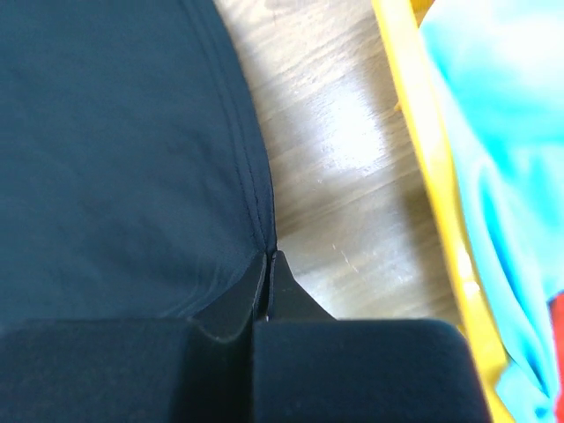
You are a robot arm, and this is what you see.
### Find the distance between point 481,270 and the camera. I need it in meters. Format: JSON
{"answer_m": 0.133}

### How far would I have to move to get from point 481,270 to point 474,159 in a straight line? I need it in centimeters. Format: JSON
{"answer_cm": 4.3}

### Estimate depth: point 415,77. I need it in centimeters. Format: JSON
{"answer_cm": 13.4}

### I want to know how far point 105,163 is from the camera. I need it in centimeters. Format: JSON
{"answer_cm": 22.6}

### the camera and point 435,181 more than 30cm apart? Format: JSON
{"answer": false}

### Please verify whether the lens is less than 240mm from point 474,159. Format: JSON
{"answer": true}

